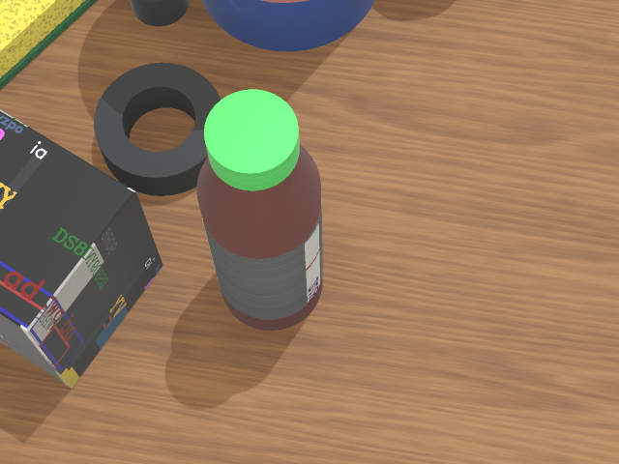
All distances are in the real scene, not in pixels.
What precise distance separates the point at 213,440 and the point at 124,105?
0.151 meters

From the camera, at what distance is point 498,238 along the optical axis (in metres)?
0.504

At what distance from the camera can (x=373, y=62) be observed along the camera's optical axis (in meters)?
0.538

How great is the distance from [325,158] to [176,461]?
0.486 feet

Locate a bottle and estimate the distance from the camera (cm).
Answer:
(261, 211), 38.8 cm

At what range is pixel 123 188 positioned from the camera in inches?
16.95

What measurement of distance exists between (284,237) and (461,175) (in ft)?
0.459

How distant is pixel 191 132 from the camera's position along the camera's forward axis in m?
0.504

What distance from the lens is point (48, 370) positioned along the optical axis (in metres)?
0.475

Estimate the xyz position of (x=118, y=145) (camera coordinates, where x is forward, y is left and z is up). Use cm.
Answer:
(50.3, 8.2, 3.7)

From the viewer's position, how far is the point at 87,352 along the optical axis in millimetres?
474

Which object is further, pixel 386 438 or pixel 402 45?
pixel 402 45

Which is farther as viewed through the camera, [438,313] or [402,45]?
[402,45]

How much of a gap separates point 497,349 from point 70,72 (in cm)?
23.1

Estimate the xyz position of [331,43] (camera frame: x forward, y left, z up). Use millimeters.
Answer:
(543, -10, 88)

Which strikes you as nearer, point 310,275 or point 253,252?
point 253,252

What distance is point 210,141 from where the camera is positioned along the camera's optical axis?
0.369 meters

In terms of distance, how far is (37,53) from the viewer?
0.540m
